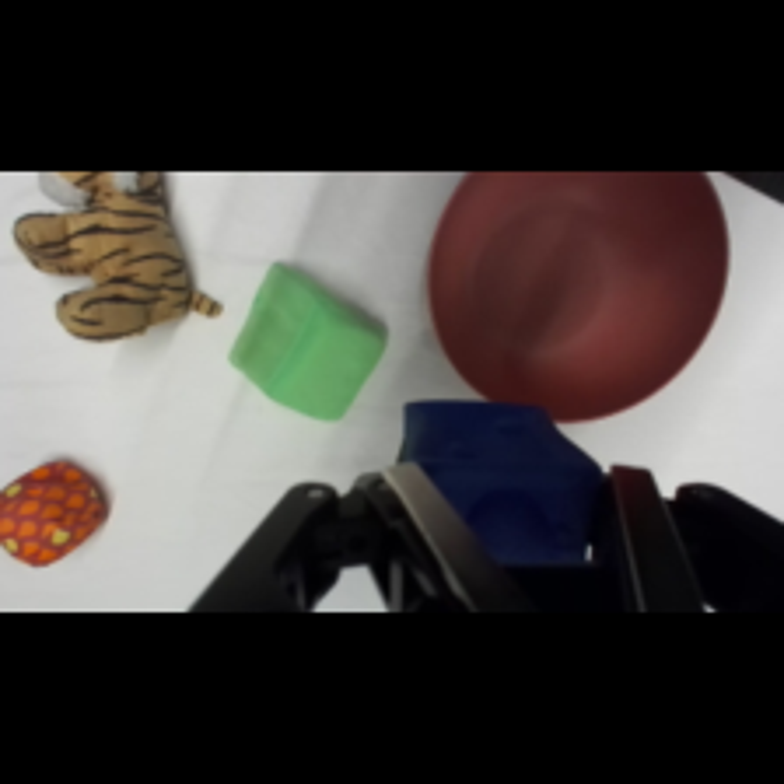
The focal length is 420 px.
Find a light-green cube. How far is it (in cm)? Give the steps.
Position in the image: (309, 341)
Endpoints: (251, 311), (363, 383)
Size in pixels = √((363 - 251)² + (383 - 311)²) = 133 px
Actual size ≈ 9.2 cm
Distance from the camera = focal length · actual size / size in pixels = 420 · 9.2 / 133 = 29.1 cm
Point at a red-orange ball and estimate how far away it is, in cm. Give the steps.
Position in the image: (50, 512)
Endpoints: (32, 475), (69, 550)
Size in pixels = √((69 - 32)² + (550 - 475)²) = 84 px
Actual size ≈ 6.1 cm
Distance from the camera = focal length · actual size / size in pixels = 420 · 6.1 / 84 = 30.5 cm
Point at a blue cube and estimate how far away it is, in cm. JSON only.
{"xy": [491, 467], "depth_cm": 12.0}
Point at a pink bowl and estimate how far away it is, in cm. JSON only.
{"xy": [582, 288], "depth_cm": 30.1}
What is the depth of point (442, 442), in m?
0.134
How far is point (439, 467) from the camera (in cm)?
12.0
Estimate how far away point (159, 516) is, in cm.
34.5
